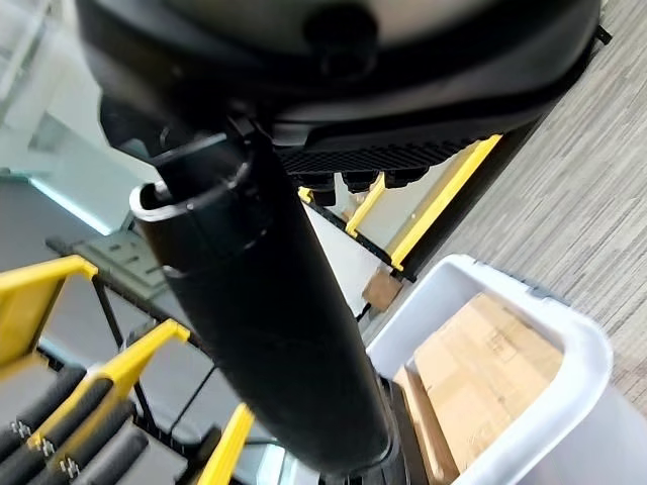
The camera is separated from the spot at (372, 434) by 8.0 centimetres.
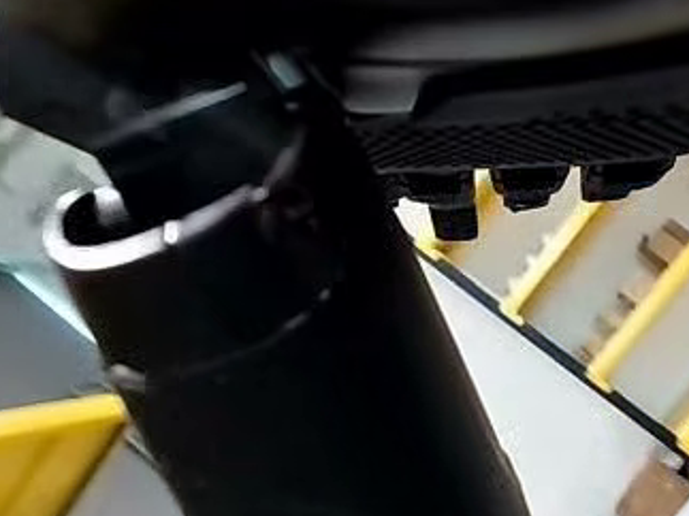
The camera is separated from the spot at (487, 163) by 8.2 centimetres.
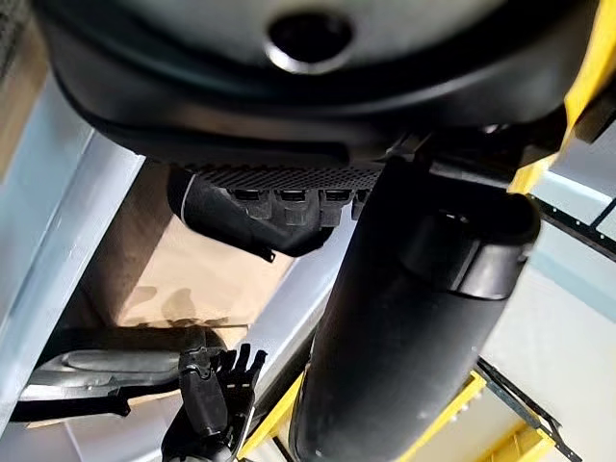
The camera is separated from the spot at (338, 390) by 7.0 centimetres.
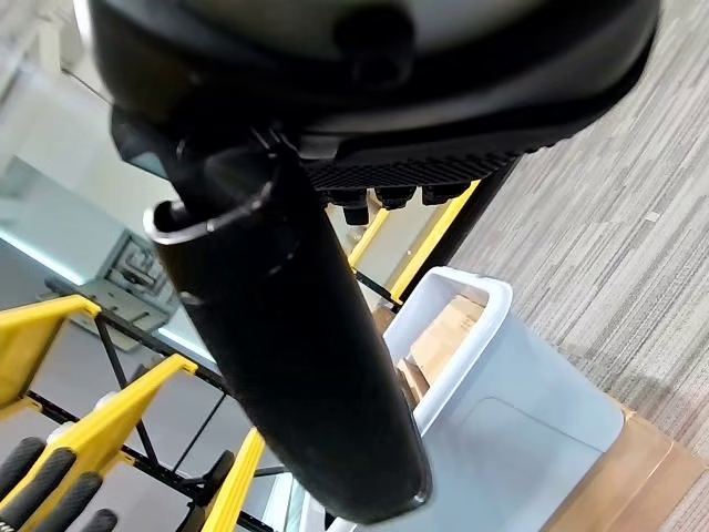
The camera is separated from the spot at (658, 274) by 77.9 centimetres.
